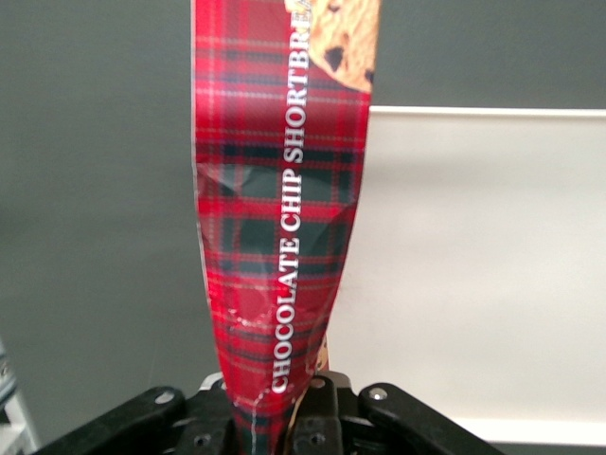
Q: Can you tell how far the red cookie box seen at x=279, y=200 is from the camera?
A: 7.2 cm
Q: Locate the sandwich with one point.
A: no sandwich visible
